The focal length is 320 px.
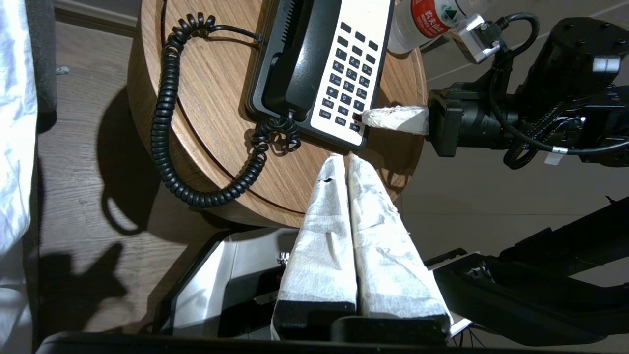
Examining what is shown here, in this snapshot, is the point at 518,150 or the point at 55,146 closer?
the point at 518,150

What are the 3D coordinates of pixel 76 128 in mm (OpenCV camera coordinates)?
(-612, -139, 796)

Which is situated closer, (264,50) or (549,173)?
(264,50)

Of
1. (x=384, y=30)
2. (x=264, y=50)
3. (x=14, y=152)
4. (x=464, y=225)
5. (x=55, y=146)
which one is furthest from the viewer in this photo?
(x=464, y=225)

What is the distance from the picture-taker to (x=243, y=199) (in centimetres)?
33.7

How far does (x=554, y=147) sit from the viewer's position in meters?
0.29

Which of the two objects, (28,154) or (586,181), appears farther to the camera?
(586,181)

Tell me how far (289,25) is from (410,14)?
187 mm

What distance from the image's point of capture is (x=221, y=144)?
0.33m

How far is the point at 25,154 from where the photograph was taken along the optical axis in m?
0.26

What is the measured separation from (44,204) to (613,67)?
3.413ft

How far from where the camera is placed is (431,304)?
0.245ft

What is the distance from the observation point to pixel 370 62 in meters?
0.41

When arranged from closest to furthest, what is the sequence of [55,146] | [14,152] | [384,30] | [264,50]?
1. [14,152]
2. [264,50]
3. [384,30]
4. [55,146]

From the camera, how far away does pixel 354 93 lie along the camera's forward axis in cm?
39.7

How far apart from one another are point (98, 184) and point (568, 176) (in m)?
1.27

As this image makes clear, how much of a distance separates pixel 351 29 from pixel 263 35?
118 millimetres

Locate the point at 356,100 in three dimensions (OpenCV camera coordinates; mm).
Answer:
(47, -103, 399)

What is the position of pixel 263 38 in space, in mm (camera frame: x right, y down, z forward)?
(-59, -154, 340)

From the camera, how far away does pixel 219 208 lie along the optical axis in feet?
1.18

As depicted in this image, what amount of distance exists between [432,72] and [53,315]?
1366mm

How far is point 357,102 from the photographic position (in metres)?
0.40

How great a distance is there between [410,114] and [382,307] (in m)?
0.31
